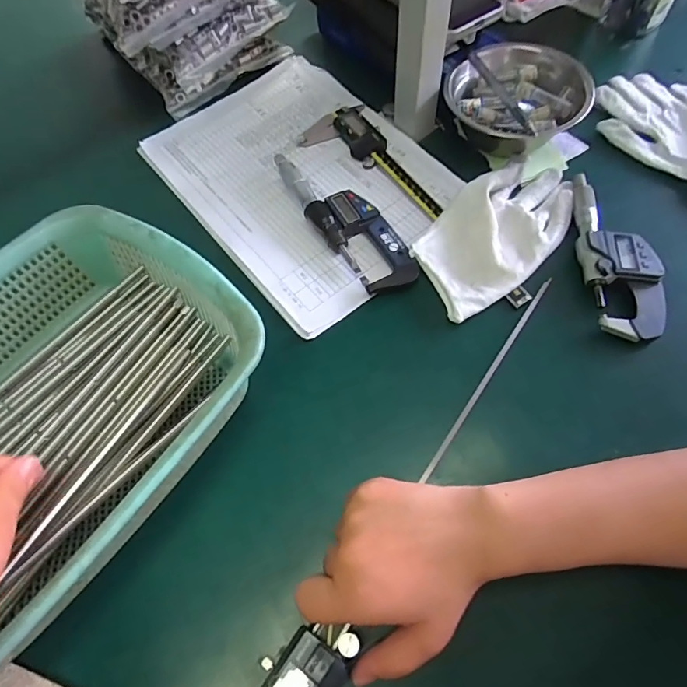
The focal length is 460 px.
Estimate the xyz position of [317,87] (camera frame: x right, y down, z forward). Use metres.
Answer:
(-0.028, -0.275, 0.500)

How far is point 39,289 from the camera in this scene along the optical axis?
36.9cm

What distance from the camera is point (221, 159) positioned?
0.468 metres

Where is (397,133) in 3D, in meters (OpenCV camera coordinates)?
(0.055, -0.211, 0.466)

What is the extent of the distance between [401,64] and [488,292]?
0.216 meters

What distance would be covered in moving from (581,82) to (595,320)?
218mm

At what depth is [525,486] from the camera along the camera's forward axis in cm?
26.1

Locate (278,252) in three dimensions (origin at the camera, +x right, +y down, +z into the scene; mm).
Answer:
(-58, -81, 415)

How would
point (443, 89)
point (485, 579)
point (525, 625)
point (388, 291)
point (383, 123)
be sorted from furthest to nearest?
point (383, 123), point (443, 89), point (388, 291), point (525, 625), point (485, 579)

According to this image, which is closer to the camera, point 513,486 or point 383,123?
point 513,486

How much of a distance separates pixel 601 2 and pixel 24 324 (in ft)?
2.161

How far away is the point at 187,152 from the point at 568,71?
0.365 metres

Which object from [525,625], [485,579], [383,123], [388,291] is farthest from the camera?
[383,123]

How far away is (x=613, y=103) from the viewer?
0.451 m

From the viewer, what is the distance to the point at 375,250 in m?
0.408

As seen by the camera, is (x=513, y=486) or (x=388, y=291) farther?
(x=388, y=291)

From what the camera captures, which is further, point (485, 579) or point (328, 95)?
point (328, 95)

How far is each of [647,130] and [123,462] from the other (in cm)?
53.0

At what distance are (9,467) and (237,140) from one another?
363 millimetres

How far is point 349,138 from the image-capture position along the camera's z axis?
45.7cm

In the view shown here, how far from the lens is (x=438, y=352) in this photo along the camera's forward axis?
359 mm

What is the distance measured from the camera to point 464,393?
34.5 centimetres

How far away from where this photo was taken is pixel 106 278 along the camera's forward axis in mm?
397
